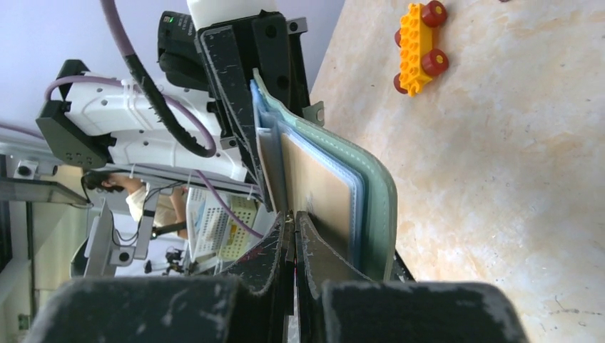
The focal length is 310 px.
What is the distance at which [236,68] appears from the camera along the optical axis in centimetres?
20.2

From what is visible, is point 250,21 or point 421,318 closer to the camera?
point 421,318

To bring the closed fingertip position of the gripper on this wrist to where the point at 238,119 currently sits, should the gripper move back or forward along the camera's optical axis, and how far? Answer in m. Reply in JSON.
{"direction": "forward", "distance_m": 0.056}

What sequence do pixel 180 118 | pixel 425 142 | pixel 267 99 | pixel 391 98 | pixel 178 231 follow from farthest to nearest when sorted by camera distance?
pixel 178 231 → pixel 391 98 → pixel 180 118 → pixel 425 142 → pixel 267 99

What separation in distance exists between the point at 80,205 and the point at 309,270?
994 mm

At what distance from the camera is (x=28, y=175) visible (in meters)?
0.706

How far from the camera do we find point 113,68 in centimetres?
66.3

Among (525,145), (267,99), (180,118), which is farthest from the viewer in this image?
(180,118)

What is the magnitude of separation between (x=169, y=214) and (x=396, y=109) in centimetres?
117.9

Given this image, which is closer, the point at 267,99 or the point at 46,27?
the point at 267,99

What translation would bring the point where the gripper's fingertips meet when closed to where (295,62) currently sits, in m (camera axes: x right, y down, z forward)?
(-0.002, -0.103, 0.079)

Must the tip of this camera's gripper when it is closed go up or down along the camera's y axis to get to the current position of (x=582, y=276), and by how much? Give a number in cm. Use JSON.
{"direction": "down", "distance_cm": 4.4}

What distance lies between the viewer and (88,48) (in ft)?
2.076

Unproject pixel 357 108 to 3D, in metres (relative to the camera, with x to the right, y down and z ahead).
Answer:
(0.090, -0.107, 0.506)

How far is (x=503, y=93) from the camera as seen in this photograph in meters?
0.267

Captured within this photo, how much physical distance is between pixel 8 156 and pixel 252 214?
0.613 m

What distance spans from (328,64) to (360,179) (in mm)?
608

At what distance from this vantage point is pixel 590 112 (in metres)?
0.205

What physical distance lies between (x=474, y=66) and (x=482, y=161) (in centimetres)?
9.9

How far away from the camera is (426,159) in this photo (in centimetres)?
33.8

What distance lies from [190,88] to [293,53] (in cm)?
17.3

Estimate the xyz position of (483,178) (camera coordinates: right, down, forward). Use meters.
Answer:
(0.159, 0.004, 0.270)

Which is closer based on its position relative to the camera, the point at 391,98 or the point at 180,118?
the point at 180,118

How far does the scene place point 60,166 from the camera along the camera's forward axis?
29.57 inches

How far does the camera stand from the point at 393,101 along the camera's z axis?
0.417 m

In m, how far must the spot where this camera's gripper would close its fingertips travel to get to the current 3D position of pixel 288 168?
0.028

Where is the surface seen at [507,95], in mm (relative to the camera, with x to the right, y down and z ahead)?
(177, -67, 263)
